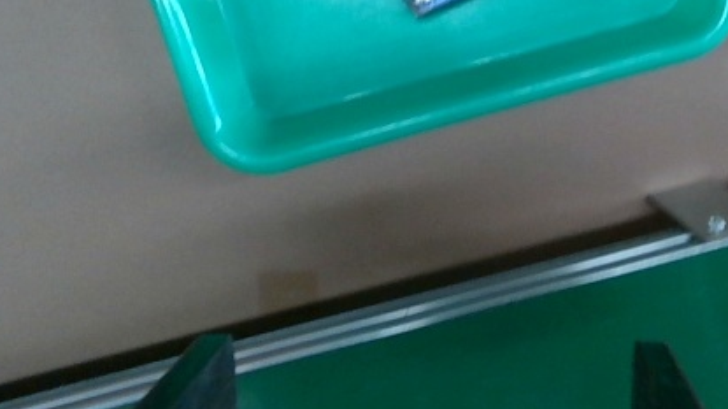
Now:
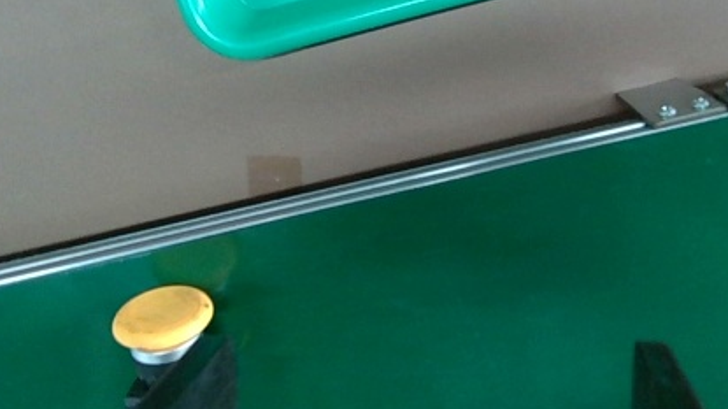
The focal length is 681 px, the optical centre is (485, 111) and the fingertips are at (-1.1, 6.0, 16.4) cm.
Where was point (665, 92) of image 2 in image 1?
[701, 197]
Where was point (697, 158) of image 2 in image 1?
out of view
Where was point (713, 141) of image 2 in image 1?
out of view
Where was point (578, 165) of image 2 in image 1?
[624, 288]
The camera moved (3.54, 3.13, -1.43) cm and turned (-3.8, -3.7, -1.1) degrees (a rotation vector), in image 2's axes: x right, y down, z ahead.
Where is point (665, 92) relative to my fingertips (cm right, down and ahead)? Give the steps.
Same point in image 1: (701, 197)
Lens distortion: small
Corrected for the turn = (701, 197) rotated by (3.8, 3.7, 1.1) degrees = (748, 157)
Shift in x = 748 − 665 = 83 px
Pixels from centre = 748 − 485 = 263 px
Depth = (focal length × move right − pixels from centre × move ahead) / shift = (681 × 3.54 − 263 × (-1.43)) / 83 = (2410.74 − (-376.09)) / 83 = 2786.83 / 83 = 33.6 cm
Right of the camera = (x − centre x) × depth / focal length = (665 − 485) × 33.6 / 681 = 8.9 cm
Down from the camera = (y − centre y) × depth / focal length = (92 − 111) × 33.6 / 681 = -0.9 cm
Offset = (right, down, depth) − fingertips = (8.9, -0.9, 33.6) − (-1.1, 6.0, 16.4) = (10.0, -6.9, 17.2) cm
Between the fingers? no
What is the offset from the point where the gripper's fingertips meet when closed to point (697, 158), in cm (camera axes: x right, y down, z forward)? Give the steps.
Same point in image 1: out of view, so can't triangulate
Depth by eye ≈ 29.1 cm
Right of the camera = (x − centre x) × depth / focal length = (697 − 485) × 29.1 / 681 = 9.1 cm
Down from the camera = (y − centre y) × depth / focal length = (158 − 111) × 29.1 / 681 = 2.0 cm
Offset = (right, down, depth) − fingertips = (9.1, 2.0, 29.1) − (-1.1, 6.0, 16.4) = (10.2, -4.0, 12.7) cm
Between the fingers? no
